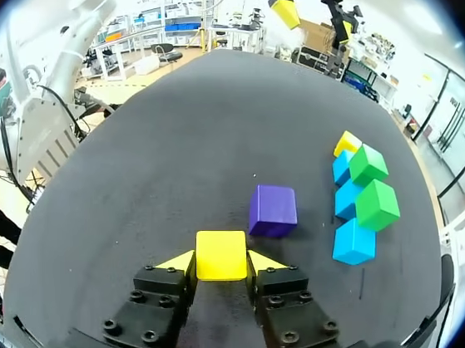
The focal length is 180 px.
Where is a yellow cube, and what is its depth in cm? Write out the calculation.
Pixel: (221, 252)
Edge pixels: (195, 256), (246, 256)
Span in pixels = 246 - 195 = 51 px
True span ≈ 3.0 cm
Depth = focal length * true span / span in pixels = 180 * 3.0 / 51 = 10.6 cm
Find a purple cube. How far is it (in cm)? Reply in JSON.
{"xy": [273, 210], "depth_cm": 11.6}
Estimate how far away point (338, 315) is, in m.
0.098
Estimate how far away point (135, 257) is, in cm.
11.7
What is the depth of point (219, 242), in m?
0.102
